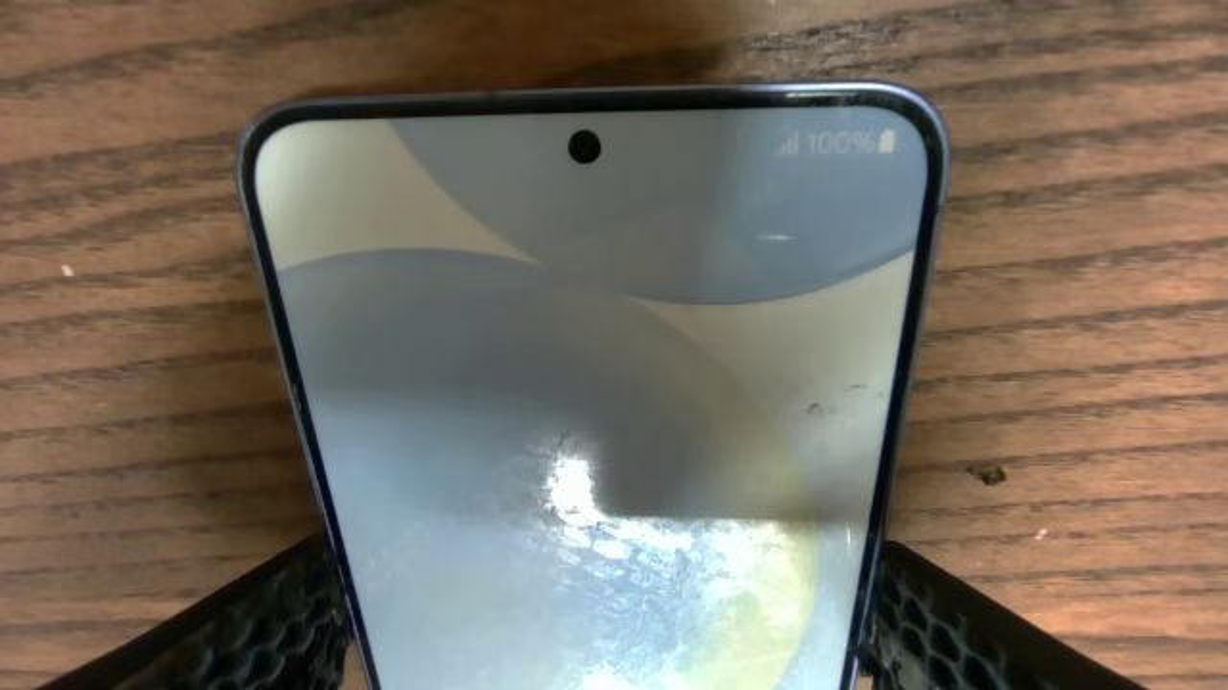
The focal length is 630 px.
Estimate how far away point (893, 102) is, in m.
0.07
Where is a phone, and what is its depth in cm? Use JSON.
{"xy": [595, 276], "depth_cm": 7.1}
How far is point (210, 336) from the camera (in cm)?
8.1
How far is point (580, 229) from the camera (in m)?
0.07
